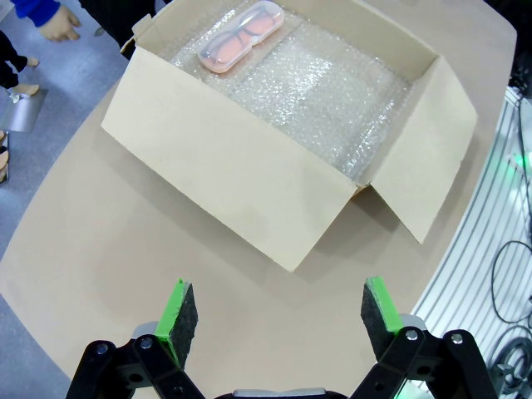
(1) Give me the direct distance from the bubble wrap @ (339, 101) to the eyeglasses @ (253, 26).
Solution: 0.187 metres
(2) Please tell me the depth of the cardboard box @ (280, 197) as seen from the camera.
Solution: 0.337 metres
